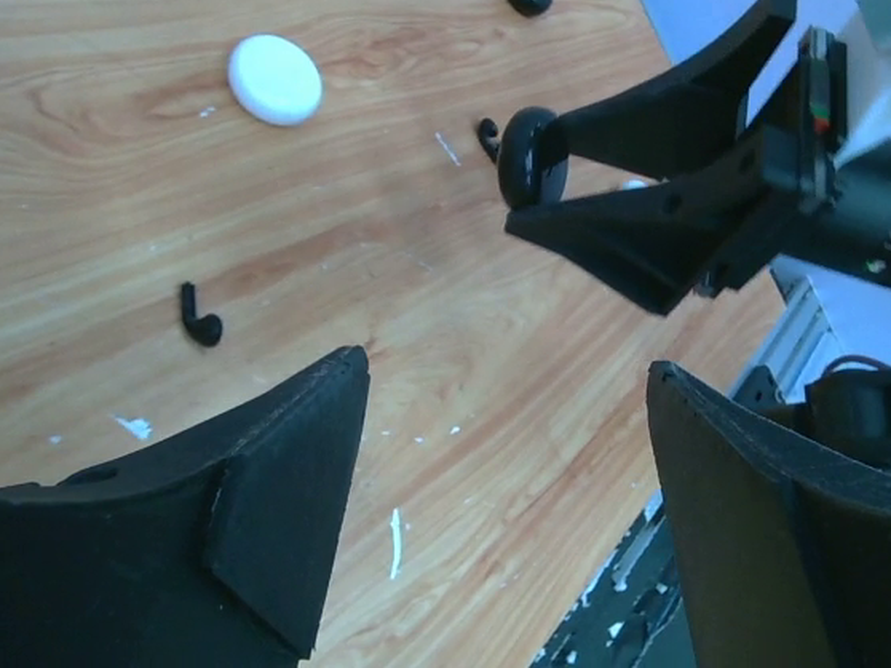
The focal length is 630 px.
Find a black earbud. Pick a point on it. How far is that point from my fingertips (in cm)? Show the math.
Where the fingertips would meet: at (501, 367), depth: about 14.9 cm
Black earbud: at (205, 331), depth: about 28.0 cm
Forward = object depth - fingertip depth = 28.0 - 14.9 = 13.1 cm
Right of the fingertips: about -13.5 cm
Down from the fingertips: about 0.0 cm
Total distance = sqrt(forward^2 + right^2 + down^2) = sqrt(13.1^2 + (-13.5)^2 + 0.0^2) = 18.8 cm
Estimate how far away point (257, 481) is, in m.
0.09
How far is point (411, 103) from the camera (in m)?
0.41
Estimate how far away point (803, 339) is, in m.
0.73
